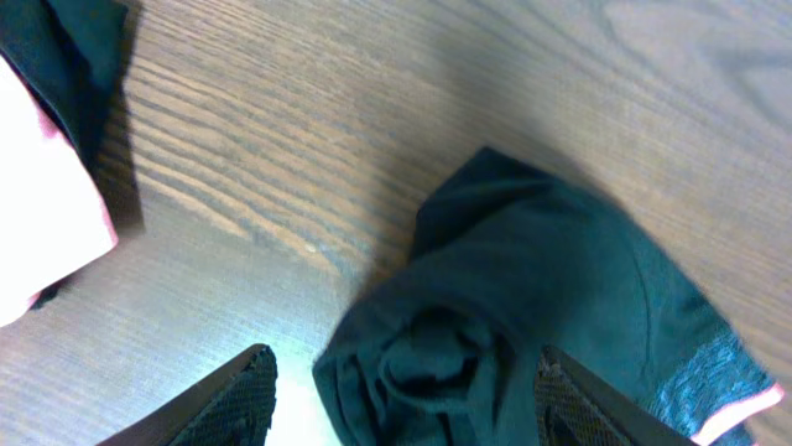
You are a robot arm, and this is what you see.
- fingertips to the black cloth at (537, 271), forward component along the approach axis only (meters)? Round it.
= 0.13
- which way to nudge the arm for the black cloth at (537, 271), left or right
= right
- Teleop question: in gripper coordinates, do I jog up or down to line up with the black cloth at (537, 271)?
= down
